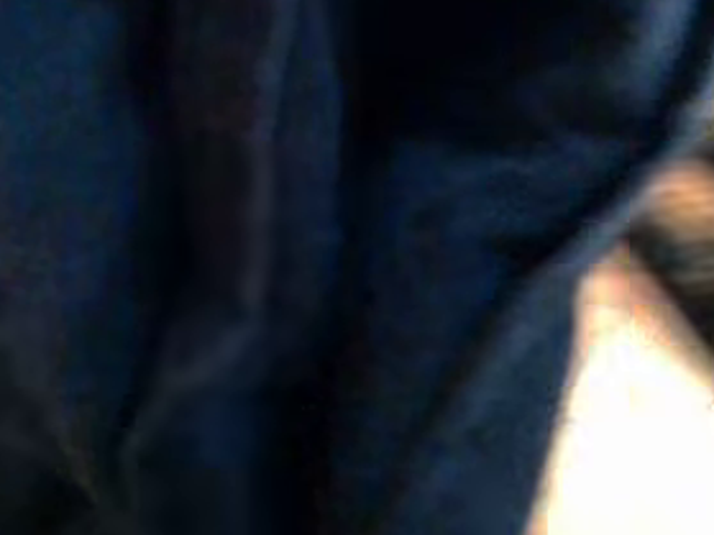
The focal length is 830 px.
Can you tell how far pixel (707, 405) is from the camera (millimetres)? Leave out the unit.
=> 401
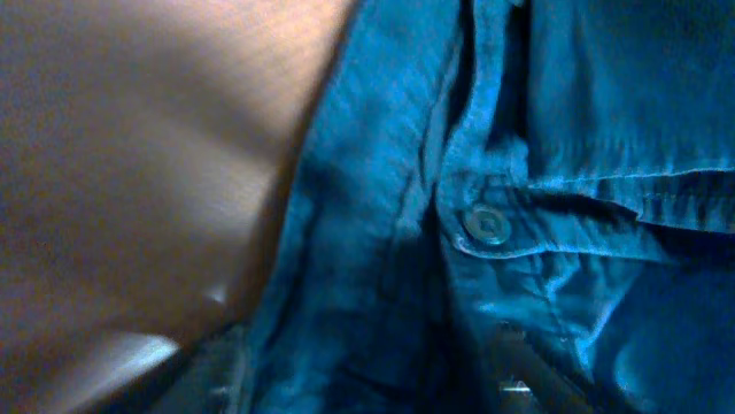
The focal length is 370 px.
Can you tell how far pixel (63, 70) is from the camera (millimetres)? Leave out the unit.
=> 72
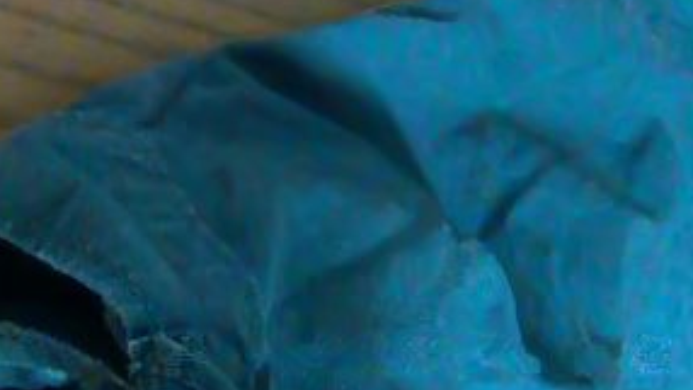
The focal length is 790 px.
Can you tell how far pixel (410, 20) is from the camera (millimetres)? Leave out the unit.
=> 247
